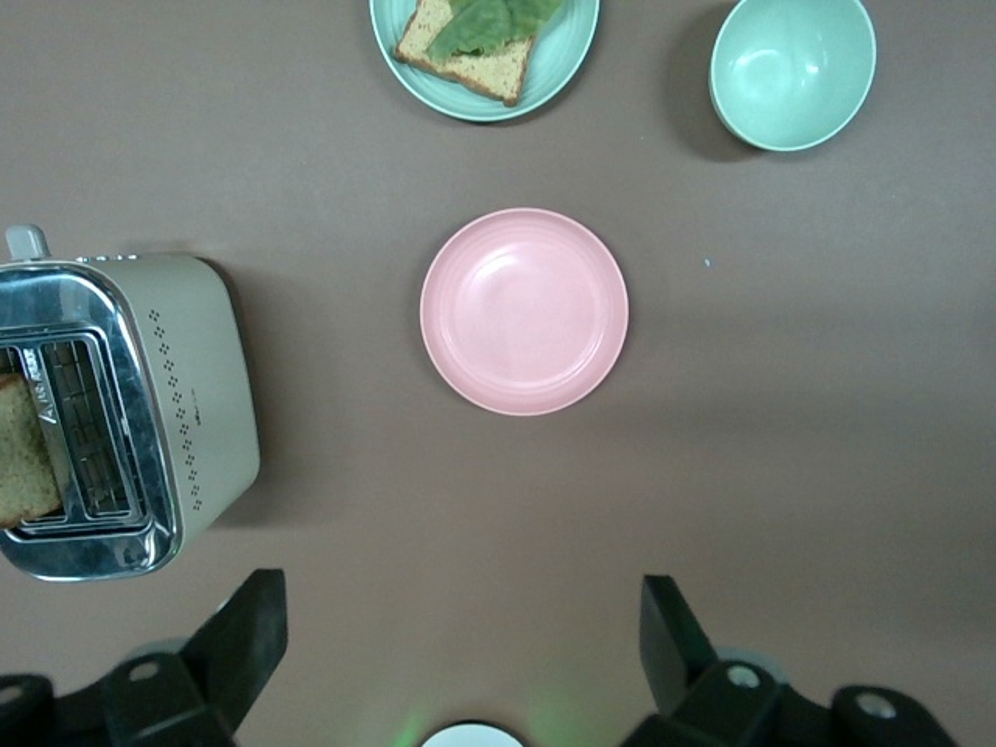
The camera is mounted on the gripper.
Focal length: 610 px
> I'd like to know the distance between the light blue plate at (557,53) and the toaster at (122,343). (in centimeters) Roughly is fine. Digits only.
43
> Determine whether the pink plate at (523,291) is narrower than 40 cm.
yes
